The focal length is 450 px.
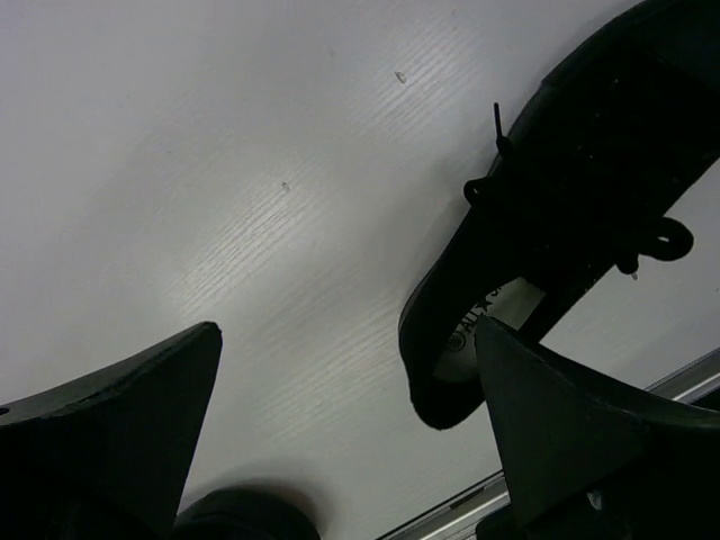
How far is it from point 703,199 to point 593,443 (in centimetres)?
23.9

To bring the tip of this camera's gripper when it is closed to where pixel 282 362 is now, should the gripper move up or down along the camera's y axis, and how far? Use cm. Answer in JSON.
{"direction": "down", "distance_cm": 4.1}

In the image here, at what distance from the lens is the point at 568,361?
0.10m

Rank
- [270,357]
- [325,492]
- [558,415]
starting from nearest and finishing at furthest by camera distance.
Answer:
[558,415]
[270,357]
[325,492]

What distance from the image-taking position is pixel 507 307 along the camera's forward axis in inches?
9.24

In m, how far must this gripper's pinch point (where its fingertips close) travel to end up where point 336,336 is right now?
0.14

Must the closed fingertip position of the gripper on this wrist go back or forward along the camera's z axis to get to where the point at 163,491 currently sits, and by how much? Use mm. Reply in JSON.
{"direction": "back", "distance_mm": 44}

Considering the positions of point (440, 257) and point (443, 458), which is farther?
point (443, 458)

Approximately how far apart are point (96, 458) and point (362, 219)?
0.21m

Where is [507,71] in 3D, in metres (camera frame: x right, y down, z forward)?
(0.079, -0.110, 0.240)

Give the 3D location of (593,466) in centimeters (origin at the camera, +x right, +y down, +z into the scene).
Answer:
(3.9, 3.2, 7.3)

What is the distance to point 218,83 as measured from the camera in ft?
0.85

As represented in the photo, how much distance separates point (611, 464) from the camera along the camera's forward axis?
0.07 m

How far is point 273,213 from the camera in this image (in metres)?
0.28

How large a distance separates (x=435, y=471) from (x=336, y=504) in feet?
0.26

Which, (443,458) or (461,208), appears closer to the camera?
(461,208)

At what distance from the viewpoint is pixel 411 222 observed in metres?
0.27

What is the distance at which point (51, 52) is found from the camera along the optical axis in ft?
0.87

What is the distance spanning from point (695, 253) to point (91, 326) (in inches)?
15.31

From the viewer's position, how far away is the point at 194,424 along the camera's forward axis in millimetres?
125

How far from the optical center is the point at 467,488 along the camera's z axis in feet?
1.01

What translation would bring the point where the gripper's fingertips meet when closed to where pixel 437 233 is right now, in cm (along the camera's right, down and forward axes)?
(5.0, -4.3, 11.7)

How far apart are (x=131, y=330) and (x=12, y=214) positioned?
10.9cm

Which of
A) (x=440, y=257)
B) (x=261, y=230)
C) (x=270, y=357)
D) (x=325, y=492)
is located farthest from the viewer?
(x=325, y=492)

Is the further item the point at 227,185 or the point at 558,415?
the point at 227,185

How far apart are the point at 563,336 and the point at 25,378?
0.38m

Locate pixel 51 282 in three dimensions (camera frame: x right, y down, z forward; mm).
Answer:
(-215, 7, 304)
